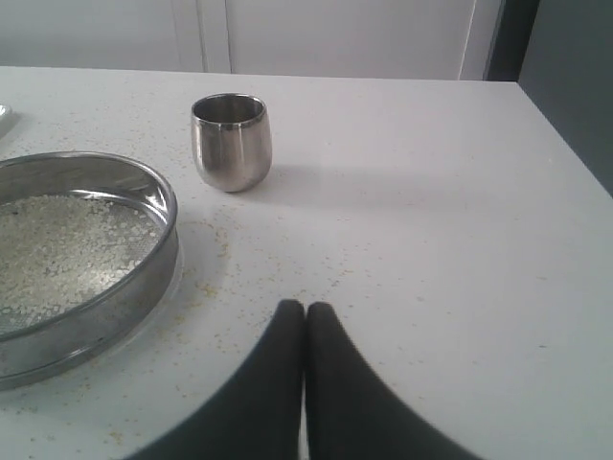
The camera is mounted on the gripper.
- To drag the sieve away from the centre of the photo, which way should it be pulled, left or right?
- Left
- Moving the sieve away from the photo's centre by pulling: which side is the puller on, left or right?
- Left
